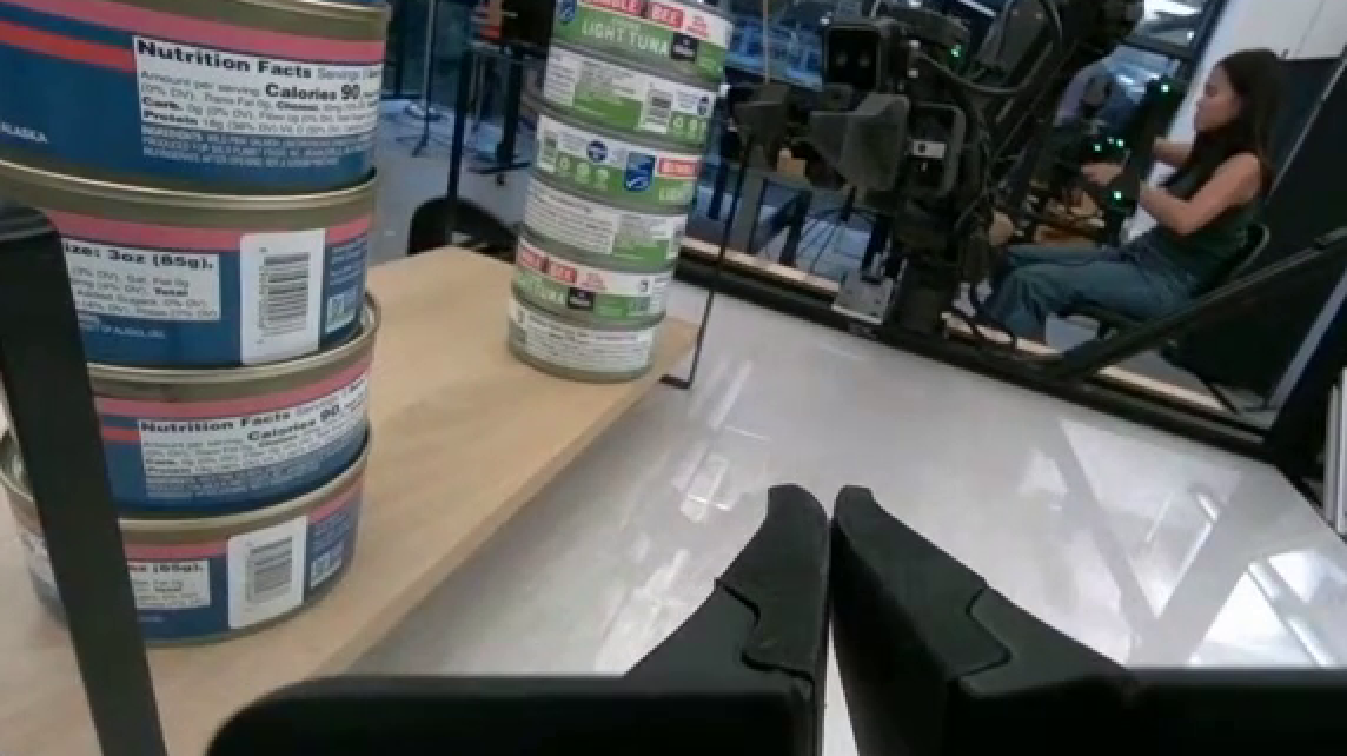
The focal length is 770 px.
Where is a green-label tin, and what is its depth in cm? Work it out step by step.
Location: (615, 168)
Opposite edges: (539, 148), (694, 188)
Size in the image = √((694 - 539)² + (188 - 148)²) = 160 px
Real size ≈ 8.0 cm
Depth = focal length × real size / size in the image = 770 × 8.0 / 160 = 38.5 cm
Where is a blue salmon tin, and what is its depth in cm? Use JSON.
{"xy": [187, 81], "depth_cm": 16.1}
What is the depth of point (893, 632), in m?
0.070
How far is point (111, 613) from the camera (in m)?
0.148
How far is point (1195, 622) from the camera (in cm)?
44.5
